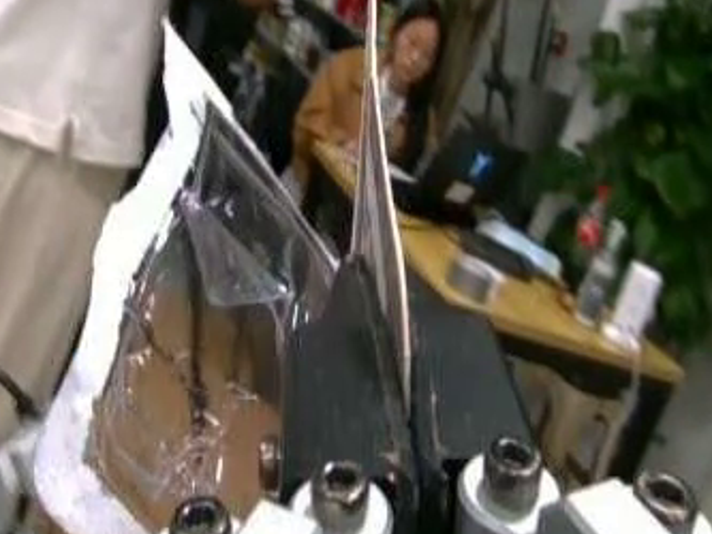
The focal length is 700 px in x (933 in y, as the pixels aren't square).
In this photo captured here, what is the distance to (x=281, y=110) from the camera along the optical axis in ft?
8.853

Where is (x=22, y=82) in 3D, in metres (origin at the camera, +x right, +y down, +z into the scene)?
(-0.463, -0.192, 0.930)

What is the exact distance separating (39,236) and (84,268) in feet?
0.258

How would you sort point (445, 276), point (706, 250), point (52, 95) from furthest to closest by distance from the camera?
1. point (706, 250)
2. point (445, 276)
3. point (52, 95)

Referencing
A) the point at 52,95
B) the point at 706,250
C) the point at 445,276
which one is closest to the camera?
the point at 52,95

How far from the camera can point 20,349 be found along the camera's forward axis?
104.0 cm

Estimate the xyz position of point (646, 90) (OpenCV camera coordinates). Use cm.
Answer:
(106.7, -48.7, 267.2)

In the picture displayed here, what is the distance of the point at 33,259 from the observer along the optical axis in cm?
99.6

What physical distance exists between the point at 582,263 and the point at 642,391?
1.289ft

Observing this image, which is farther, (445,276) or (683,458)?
(683,458)

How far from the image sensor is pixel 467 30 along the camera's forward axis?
385.1cm

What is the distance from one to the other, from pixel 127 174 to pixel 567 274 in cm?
150.8

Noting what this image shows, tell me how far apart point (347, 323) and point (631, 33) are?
9.996 feet

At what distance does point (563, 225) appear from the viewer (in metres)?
3.016

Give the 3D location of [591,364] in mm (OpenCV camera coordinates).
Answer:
(570, 180, 1745)

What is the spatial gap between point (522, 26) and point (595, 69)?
3.066 feet

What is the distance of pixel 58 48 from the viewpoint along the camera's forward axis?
3.051 feet

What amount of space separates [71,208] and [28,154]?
0.082m

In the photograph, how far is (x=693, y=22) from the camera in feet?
8.711

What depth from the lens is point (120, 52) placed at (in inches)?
37.41

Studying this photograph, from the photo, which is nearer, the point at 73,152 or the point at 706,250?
the point at 73,152

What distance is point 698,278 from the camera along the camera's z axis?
2649 millimetres

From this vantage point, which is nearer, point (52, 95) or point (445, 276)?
point (52, 95)
